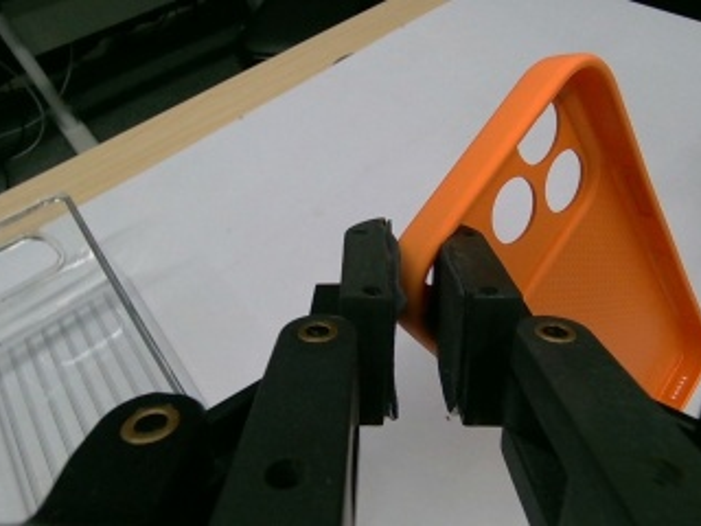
The distance from the camera to the spot at x=640, y=77 minus the distance to the spot at x=77, y=237 comes out to 55 millimeters.
Depth comparison of the spot at x=60, y=51 and the spot at x=375, y=178: the farther is the spot at x=60, y=51.
Looking at the spot at x=204, y=71 and the spot at x=9, y=172, the one further back is the spot at x=204, y=71.
The real-world distance between the spot at x=204, y=71 and the spot at x=60, y=51 is approximately 450 millimeters.
